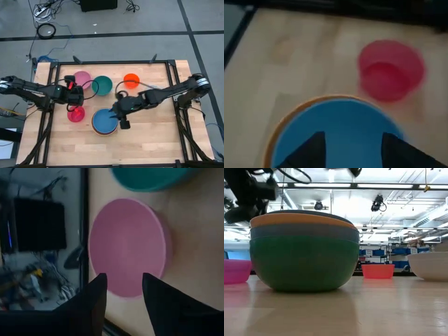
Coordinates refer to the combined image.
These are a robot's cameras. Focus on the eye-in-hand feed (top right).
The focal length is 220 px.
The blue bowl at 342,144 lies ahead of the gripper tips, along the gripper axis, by 6.1in.
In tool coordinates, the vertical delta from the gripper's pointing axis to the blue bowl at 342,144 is 3.7in down.
